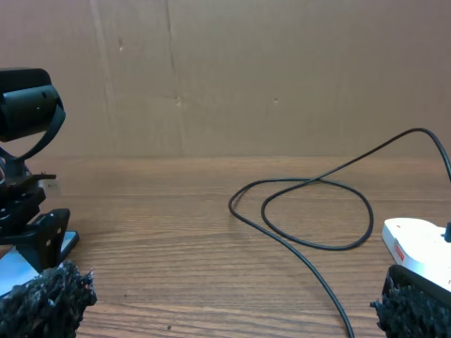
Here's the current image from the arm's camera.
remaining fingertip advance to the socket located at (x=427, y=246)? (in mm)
162 mm from the fingertips.
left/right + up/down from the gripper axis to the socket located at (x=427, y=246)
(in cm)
To center the socket located at (x=427, y=246) on the tool axis, the gripper moves 18.2 cm to the right and 11.7 cm down.
